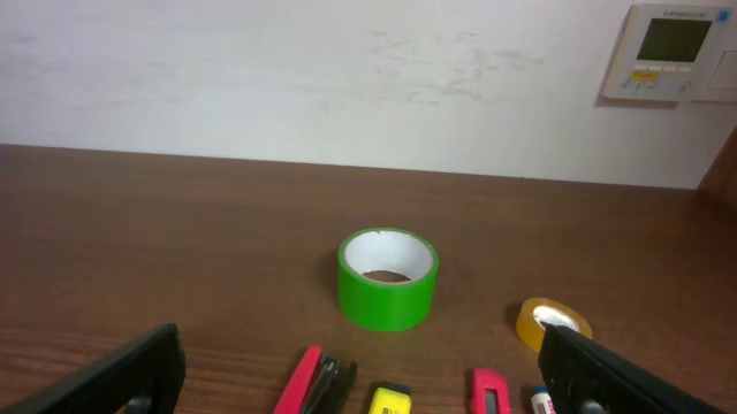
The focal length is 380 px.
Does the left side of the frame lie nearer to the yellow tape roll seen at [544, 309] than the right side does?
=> No
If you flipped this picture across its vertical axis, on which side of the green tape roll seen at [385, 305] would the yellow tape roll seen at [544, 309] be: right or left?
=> Left
